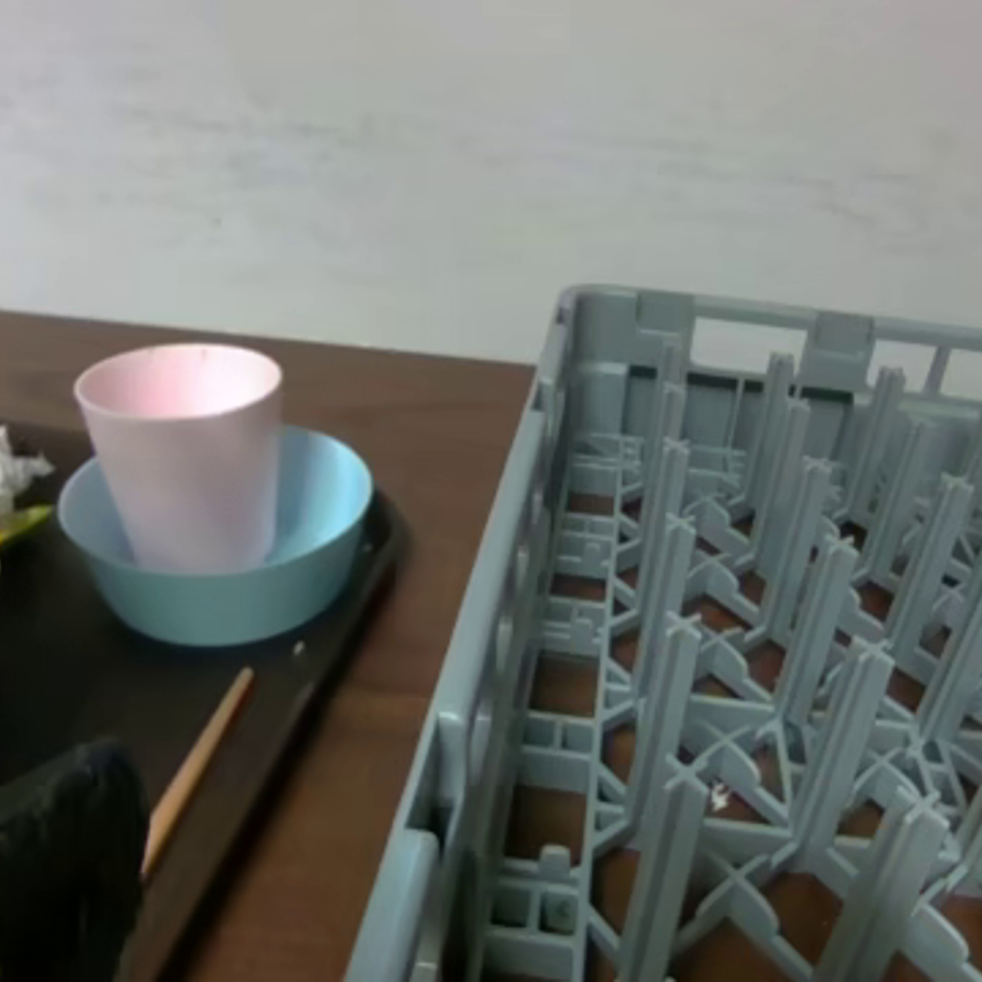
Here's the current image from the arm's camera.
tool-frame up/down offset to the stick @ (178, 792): Down 5.2 inches
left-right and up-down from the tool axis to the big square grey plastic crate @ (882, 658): Right 3.4 inches; down 2.7 inches
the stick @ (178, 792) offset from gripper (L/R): Left 4.8 inches
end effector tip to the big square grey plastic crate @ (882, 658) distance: 6.6 inches
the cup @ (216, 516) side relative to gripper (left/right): Left
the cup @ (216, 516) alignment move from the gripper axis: Left 5.3 inches; down 3.2 inches
